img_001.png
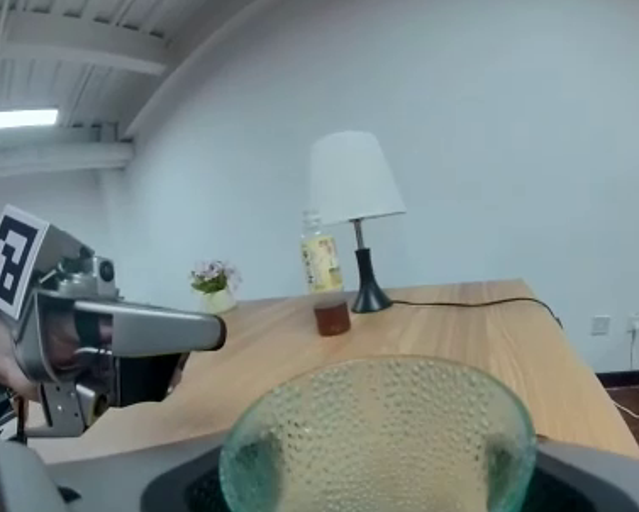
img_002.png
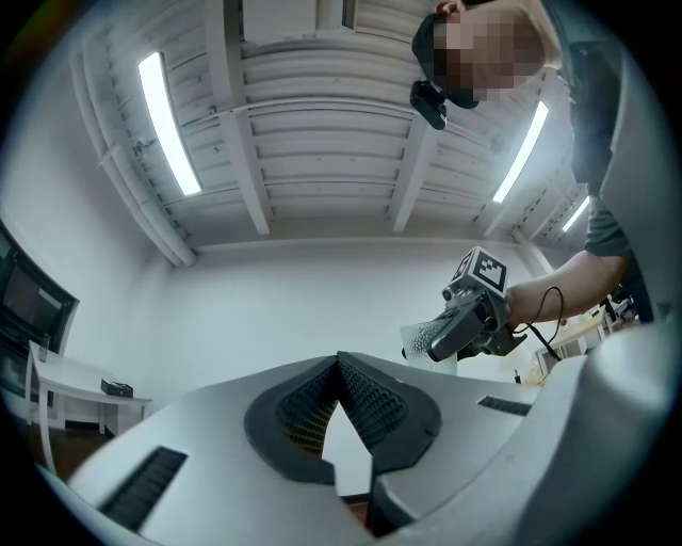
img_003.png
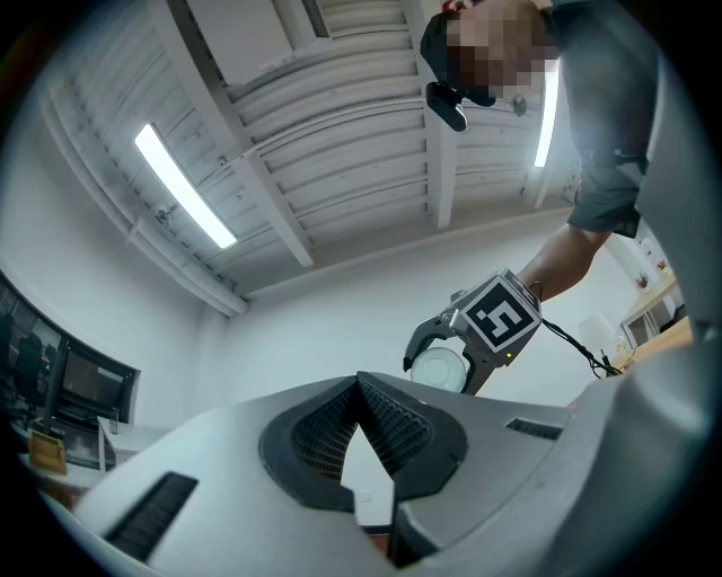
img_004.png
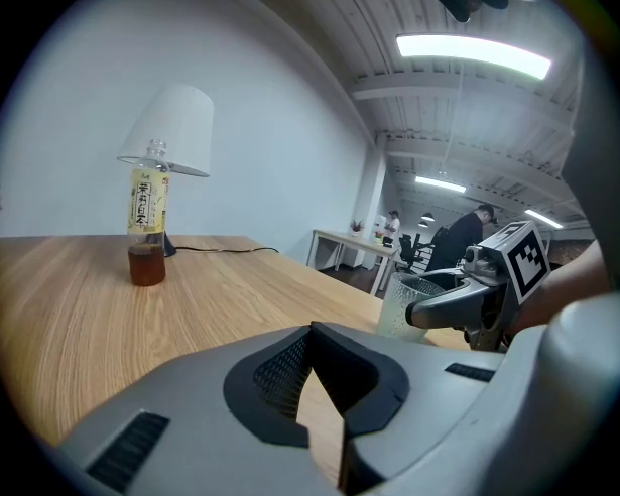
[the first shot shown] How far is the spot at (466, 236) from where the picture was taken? 0.953 meters
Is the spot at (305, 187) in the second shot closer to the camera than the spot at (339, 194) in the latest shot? yes
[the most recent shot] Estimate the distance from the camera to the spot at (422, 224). 3.954 meters
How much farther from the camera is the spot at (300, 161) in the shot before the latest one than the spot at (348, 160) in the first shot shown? 0.777 meters
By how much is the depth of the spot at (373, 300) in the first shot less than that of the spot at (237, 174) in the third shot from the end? 0.607 meters
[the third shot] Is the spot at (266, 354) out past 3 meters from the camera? no
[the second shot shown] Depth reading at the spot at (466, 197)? 1.642 meters
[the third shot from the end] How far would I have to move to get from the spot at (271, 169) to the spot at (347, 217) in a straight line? 0.994 meters
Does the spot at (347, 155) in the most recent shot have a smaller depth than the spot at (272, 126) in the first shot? no
